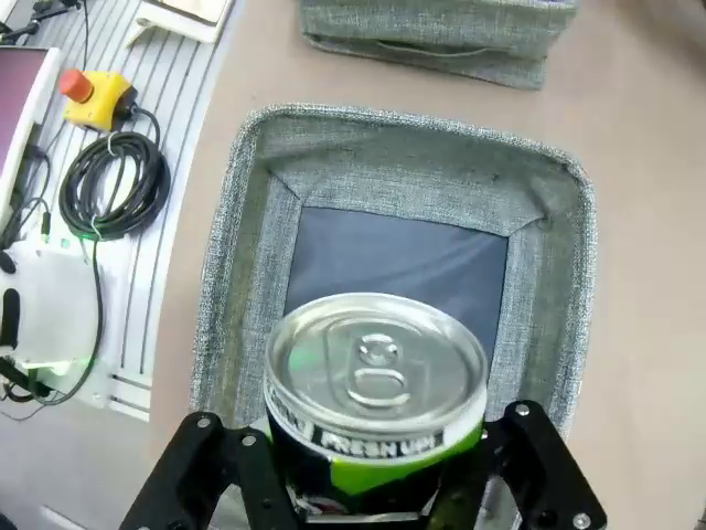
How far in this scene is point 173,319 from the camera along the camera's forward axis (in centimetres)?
29.9

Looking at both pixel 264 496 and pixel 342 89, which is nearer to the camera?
pixel 264 496

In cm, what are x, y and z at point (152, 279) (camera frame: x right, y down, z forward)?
(-24.5, 0.9, 44.3)

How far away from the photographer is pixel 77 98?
38.8 centimetres

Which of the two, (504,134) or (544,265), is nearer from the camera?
(504,134)

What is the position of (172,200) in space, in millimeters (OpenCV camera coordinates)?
(-222, -88, 448)

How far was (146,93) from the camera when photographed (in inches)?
18.22

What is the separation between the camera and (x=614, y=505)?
0.272 metres

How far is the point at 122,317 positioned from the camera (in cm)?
43.7

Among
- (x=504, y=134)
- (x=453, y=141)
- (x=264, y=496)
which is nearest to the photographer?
(x=264, y=496)

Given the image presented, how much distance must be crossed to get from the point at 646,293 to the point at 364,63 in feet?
1.053

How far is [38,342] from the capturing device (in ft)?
1.071

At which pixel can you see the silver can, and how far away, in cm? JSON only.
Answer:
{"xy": [375, 358], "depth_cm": 10.6}

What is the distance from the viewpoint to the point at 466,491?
0.268 ft

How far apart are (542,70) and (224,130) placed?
282 mm

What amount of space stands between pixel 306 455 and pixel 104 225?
0.438 meters

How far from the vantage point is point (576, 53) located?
0.305 meters

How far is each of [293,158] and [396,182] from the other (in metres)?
0.077
